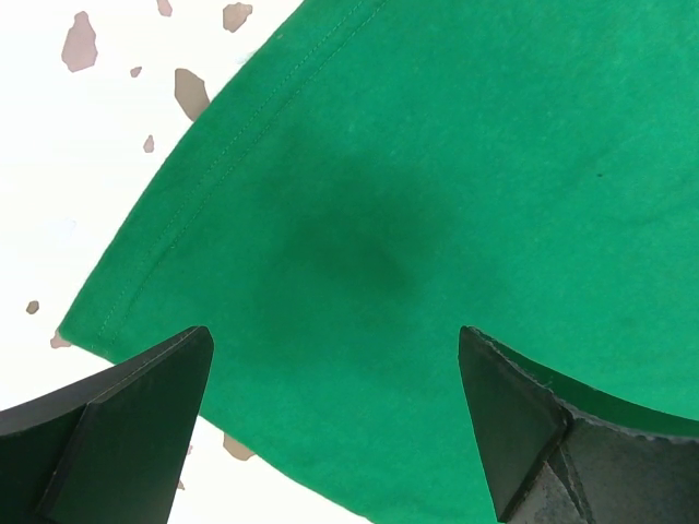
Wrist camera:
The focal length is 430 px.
Looking at the surface at (604, 132) and the surface at (422, 490), the camera sits closer to the surface at (604, 132).
Subtracting the depth of the surface at (555, 456) from that of the surface at (22, 49) gives 74 mm.
Measured from the camera, the surface at (144, 392) is 100 mm away.
The picture puts the surface at (176, 276) at a depth of 182 mm.
The range from the camera to the surface at (130, 500) is 94 mm.
